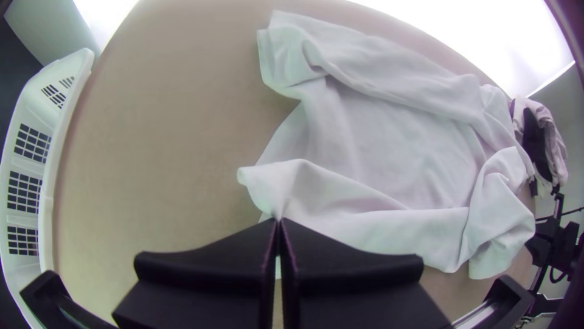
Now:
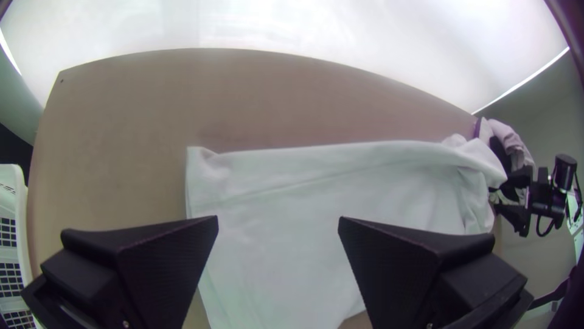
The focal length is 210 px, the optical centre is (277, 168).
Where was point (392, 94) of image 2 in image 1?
[431, 44]
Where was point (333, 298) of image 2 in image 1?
[389, 180]
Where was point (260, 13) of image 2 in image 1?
out of view
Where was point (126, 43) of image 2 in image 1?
out of view
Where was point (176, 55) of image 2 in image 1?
out of view
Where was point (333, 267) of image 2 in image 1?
[389, 145]
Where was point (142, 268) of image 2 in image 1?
on the gripper
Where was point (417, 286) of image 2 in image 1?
on the gripper
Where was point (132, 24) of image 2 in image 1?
out of view
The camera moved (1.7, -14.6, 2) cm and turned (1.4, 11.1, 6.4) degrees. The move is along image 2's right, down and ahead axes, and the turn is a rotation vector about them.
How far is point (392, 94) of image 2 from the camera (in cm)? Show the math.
Match in image 1: (431, 44)
Lens distortion: too large to triangulate
Estimated depth ~ 33.3 cm
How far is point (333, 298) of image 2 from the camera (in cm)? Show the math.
Match in image 1: (389, 180)
Lens distortion: too large to triangulate
Estimated depth ~ 20.5 cm
